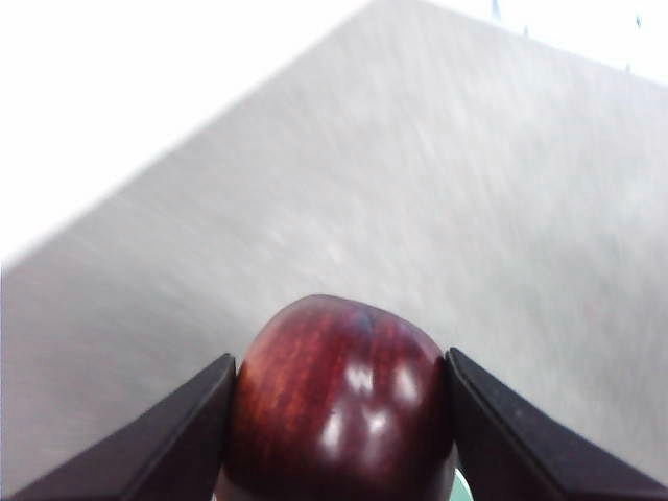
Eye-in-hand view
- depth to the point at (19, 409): 41.3 cm
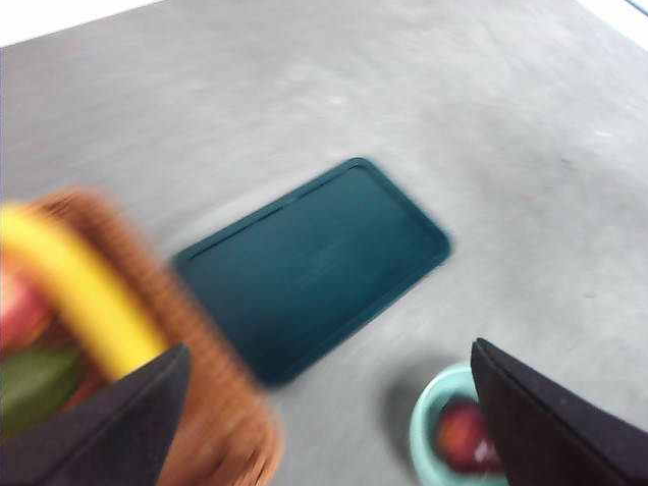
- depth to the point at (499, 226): 53.3 cm
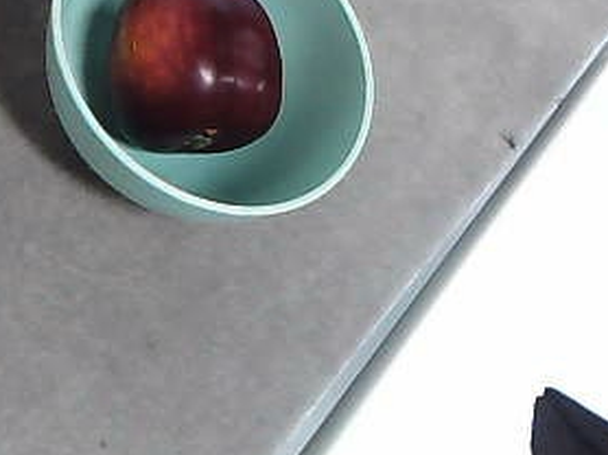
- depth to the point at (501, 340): 43.1 cm
